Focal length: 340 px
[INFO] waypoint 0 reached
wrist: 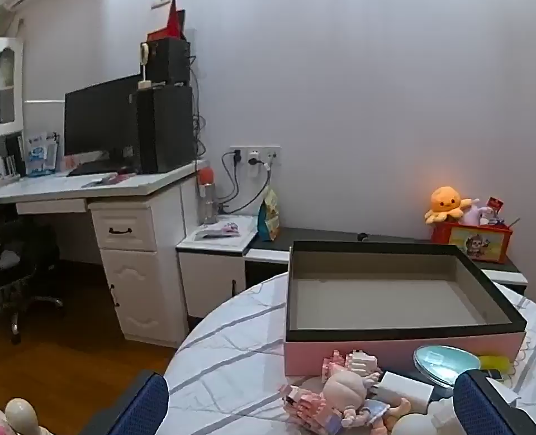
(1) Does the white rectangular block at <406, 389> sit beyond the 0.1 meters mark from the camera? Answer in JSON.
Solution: {"result": true}
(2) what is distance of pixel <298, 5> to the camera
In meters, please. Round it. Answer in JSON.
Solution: {"result_m": 1.3}
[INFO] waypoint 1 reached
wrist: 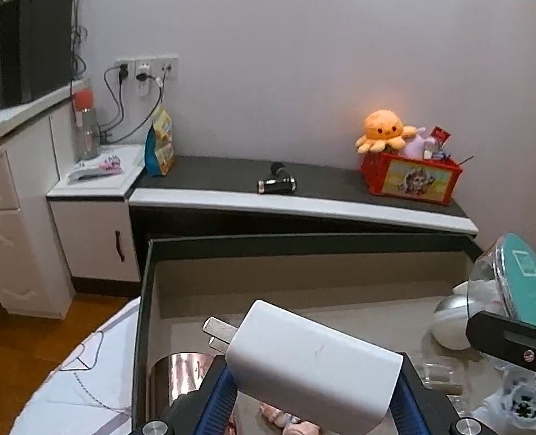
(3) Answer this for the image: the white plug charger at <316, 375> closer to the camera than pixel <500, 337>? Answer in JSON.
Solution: {"result": true}
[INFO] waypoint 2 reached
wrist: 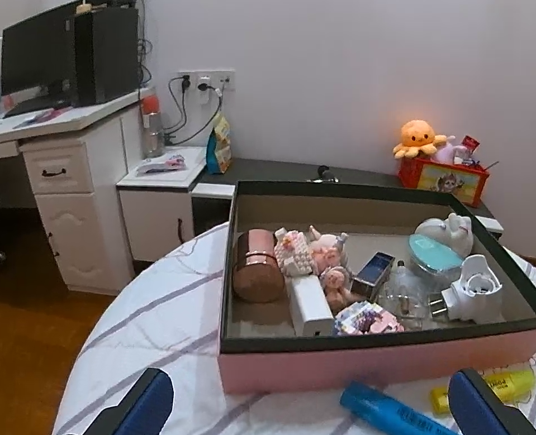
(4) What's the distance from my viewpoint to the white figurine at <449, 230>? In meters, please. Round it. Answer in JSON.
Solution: {"result_m": 0.3}
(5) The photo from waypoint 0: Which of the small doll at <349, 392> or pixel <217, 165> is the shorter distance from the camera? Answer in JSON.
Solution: {"result": "small doll at <349, 392>"}
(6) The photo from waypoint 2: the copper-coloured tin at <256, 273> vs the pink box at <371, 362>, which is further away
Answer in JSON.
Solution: {"result": "copper-coloured tin"}
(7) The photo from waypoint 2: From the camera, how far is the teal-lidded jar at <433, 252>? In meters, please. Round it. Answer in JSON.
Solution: {"result_m": 0.3}
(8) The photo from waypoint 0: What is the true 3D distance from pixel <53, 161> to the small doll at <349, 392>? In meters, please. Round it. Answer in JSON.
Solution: {"result_m": 2.2}
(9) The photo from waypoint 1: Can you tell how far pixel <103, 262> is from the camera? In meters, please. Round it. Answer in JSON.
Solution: {"result_m": 1.1}
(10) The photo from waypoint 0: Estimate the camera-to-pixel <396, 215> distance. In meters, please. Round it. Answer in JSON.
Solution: {"result_m": 1.5}
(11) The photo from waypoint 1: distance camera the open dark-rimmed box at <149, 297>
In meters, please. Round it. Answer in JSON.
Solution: {"result_m": 0.2}
